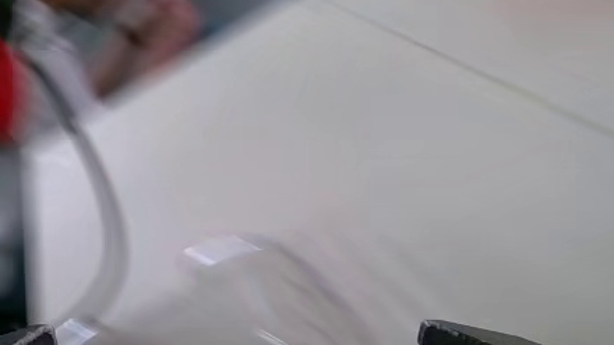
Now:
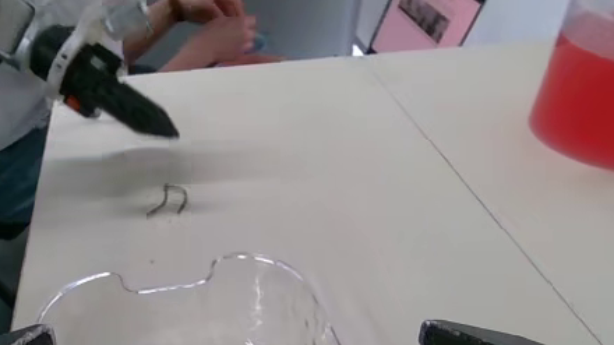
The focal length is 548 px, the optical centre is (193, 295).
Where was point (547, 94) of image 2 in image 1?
out of view
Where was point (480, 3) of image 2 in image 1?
out of view
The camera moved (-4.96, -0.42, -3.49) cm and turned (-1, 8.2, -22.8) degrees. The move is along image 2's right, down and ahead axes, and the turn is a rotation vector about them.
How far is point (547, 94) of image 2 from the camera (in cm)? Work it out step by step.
Same point in image 1: out of view, so can't triangulate
Depth by eye ≈ 52.0 cm
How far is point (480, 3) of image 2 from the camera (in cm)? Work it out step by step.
Same point in image 1: out of view, so can't triangulate
Depth by eye ≈ 86.0 cm
